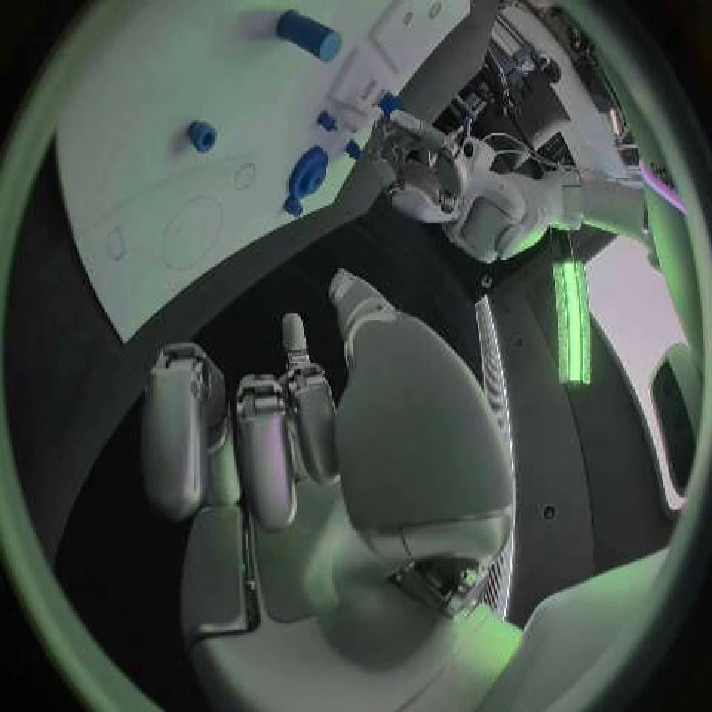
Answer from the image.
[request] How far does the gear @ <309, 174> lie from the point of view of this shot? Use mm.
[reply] 203 mm
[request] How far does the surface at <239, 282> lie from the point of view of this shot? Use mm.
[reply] 286 mm
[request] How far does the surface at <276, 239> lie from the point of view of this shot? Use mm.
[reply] 302 mm
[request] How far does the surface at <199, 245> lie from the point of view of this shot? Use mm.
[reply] 146 mm
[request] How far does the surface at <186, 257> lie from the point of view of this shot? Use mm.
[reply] 139 mm
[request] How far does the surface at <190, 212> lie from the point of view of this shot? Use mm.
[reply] 112 mm
